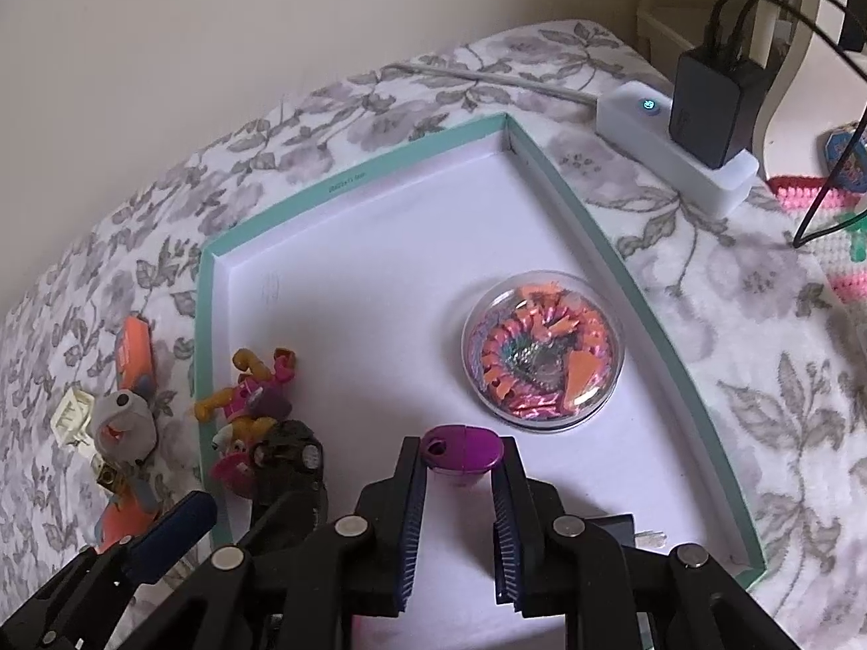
The black charger lies at roughly 0.15 metres from the camera.
The range from the camera to the tray is 0.24 metres.
The camera sees the purple lighter at a depth of 0.11 metres.
